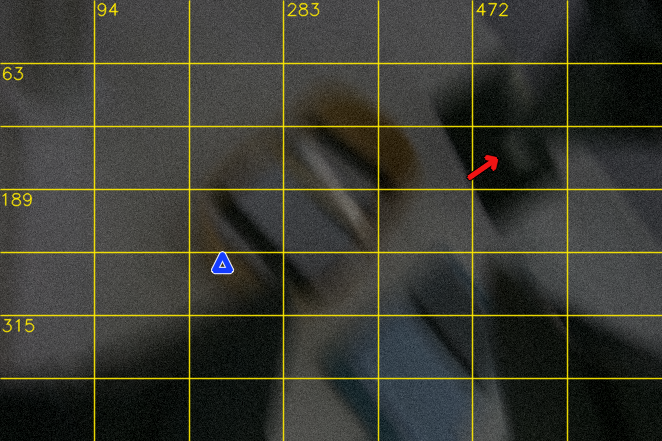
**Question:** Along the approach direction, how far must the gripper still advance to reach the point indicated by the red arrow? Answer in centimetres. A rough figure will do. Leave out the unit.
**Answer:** 11

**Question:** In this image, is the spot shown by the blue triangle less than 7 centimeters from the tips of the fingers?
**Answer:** No

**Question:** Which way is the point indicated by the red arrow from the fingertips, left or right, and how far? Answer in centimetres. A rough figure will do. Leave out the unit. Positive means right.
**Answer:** 6

